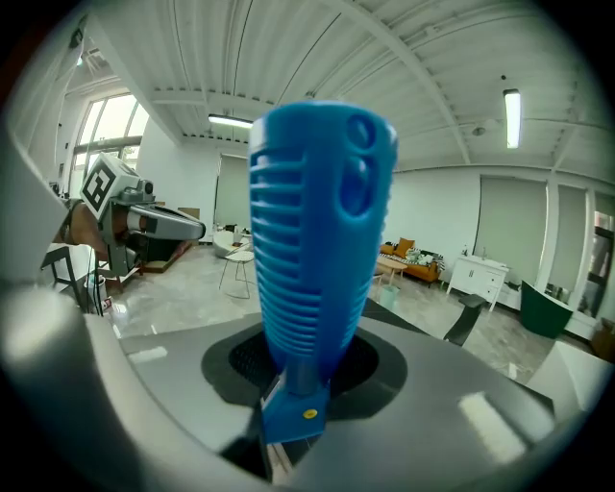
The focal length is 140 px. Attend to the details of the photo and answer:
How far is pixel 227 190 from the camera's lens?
3695 millimetres

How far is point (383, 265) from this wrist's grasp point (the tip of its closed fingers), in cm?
247.4

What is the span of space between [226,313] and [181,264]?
1.675 meters

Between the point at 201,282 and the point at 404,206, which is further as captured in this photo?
the point at 404,206

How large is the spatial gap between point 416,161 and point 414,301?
3238 mm

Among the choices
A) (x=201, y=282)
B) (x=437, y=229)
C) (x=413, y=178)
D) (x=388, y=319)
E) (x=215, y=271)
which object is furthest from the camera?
(x=413, y=178)

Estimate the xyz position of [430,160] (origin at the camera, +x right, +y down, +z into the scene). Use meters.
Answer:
(2.875, -1.859, 2.541)

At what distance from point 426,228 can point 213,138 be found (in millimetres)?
5850

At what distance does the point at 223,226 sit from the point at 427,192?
5.481m

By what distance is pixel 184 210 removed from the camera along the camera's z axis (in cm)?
310.6

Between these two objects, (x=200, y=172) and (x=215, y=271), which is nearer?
(x=215, y=271)

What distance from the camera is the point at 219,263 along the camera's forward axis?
8.297ft

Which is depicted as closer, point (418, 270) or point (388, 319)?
point (388, 319)

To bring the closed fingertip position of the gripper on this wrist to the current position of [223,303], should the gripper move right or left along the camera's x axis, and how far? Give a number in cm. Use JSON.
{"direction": "left", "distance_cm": 97.8}

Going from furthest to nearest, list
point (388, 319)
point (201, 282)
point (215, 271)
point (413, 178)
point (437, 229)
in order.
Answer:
1. point (413, 178)
2. point (437, 229)
3. point (215, 271)
4. point (201, 282)
5. point (388, 319)

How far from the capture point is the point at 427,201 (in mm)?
2886

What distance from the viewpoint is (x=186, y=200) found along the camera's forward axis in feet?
10.314

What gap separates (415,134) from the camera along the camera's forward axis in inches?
75.62

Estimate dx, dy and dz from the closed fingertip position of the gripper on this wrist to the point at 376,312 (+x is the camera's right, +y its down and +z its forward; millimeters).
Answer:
(260, 217, 372)

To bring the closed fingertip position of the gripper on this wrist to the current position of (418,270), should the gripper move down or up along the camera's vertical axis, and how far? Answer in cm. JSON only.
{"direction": "down", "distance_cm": 56.0}

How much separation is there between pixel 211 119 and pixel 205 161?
6.282 feet

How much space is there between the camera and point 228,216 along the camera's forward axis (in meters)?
3.857

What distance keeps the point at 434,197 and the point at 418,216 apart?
2.025 feet

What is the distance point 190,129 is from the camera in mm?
2353

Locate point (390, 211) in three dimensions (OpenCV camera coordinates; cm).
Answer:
(235.0, -81.0, 378.1)

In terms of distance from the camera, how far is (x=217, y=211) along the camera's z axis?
145.60 inches

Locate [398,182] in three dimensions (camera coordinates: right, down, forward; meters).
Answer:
(2.535, -1.638, 3.546)
